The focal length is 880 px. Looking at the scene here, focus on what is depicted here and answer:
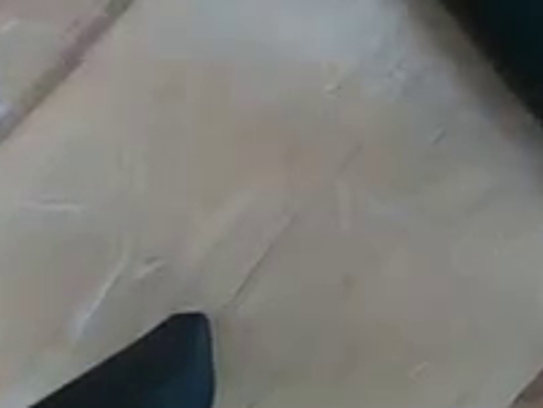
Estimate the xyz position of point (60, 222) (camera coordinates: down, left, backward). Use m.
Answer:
(0.002, 0.025, -0.106)

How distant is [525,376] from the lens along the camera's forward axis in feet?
0.36

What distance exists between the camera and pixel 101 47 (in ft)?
0.34

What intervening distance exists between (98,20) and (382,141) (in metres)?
0.04

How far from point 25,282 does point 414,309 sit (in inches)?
1.86

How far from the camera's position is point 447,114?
107mm

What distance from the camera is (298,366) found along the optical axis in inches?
4.27

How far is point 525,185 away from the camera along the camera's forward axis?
0.355 feet

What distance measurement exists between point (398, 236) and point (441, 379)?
1.9 cm

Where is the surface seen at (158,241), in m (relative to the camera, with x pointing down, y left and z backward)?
(0.005, 0.013, -0.107)

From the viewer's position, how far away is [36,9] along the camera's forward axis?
10.4cm

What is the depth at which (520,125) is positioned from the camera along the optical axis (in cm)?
10.8

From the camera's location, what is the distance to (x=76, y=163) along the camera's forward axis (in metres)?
0.11

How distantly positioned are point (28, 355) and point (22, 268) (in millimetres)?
10

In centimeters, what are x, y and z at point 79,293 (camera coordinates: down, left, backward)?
(1.1, 2.3, -10.7)

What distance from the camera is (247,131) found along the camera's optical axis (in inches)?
4.18

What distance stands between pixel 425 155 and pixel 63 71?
4.5 cm

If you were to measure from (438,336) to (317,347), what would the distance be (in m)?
0.01
